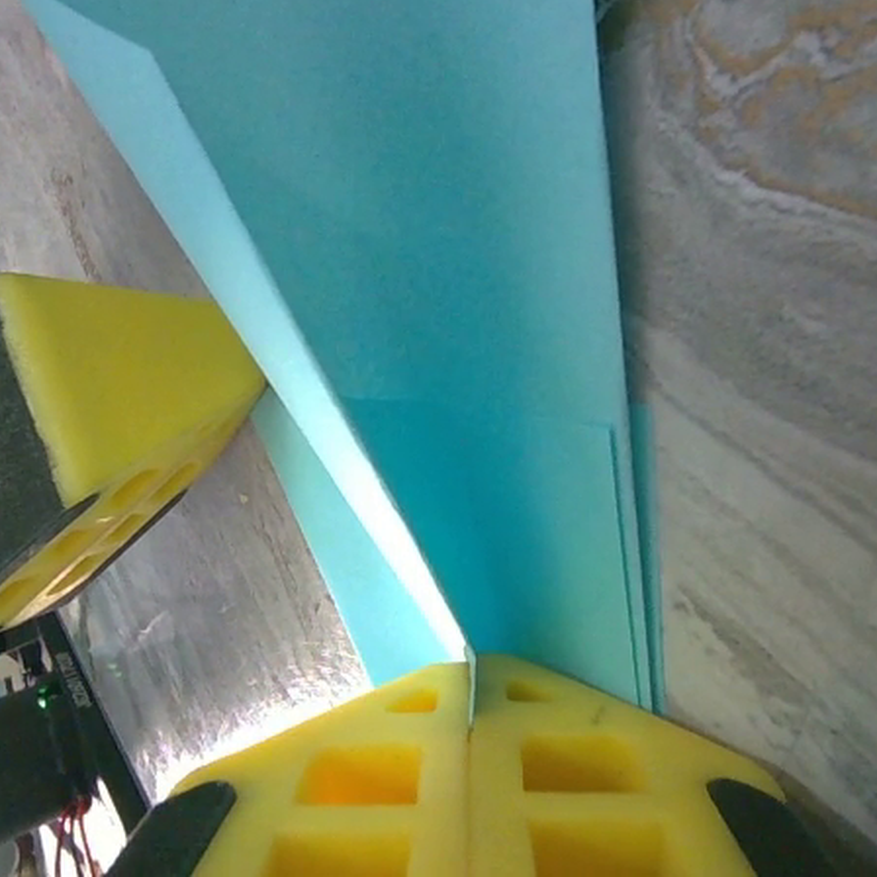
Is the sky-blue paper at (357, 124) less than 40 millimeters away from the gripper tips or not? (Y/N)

N

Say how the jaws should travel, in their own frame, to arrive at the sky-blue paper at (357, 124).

left: 13 millimeters, up: 64 millimeters and forward: 21 millimeters

